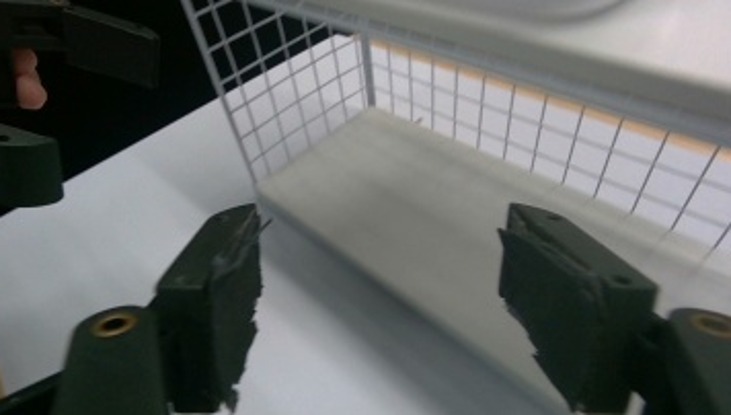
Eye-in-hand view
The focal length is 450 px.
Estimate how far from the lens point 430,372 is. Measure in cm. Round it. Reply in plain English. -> From where the picture was taken, point 430,372 is about 27 centimetres away.
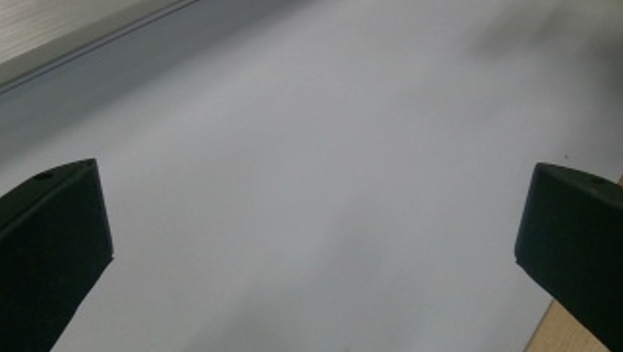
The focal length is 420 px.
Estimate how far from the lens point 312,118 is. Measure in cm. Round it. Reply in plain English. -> From where the picture was taken, point 312,118 is about 21 centimetres away.
